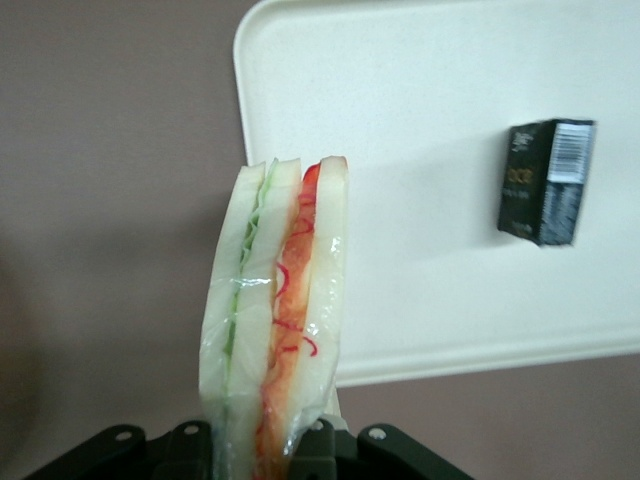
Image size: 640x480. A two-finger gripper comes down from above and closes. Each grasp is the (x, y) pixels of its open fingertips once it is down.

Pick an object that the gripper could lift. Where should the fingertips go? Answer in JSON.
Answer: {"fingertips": [[484, 181], [587, 186]]}

